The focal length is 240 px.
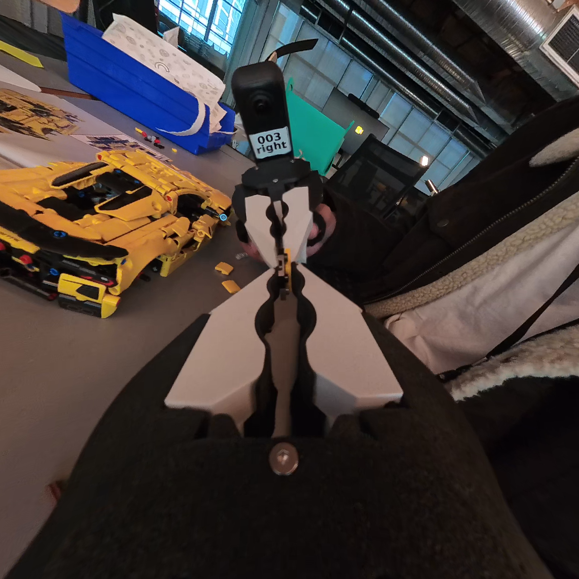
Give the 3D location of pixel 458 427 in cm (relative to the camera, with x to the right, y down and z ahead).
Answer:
(4.1, 3.3, 5.9)

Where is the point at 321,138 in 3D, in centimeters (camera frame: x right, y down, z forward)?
(17.3, -82.3, 132.4)

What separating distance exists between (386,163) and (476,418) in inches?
55.11

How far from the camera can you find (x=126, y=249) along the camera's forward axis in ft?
0.547

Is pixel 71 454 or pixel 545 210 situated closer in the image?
pixel 71 454

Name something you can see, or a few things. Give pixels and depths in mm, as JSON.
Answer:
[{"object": "grey table", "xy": [62, 360], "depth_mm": 143}, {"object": "yellow lego car", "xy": [109, 219], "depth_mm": 174}, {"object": "instruction booklet", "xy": [31, 115], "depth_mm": 306}, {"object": "blue bin", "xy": [125, 84], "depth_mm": 477}]

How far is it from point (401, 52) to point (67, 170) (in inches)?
256.26

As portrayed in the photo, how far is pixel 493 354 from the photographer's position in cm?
26.3

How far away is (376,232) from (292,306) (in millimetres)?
206

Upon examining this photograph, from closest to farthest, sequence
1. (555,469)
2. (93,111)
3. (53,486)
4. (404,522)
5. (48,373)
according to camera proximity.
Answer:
(404,522) → (53,486) → (48,373) → (555,469) → (93,111)

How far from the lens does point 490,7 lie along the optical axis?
2.462 metres

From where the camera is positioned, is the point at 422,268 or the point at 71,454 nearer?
the point at 71,454

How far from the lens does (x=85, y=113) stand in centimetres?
41.3

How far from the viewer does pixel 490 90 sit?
4.092m

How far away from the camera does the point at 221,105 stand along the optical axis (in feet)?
2.087

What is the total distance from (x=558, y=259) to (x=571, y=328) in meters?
0.078

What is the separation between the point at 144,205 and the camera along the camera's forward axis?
19.6 centimetres

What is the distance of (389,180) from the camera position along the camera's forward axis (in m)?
1.280
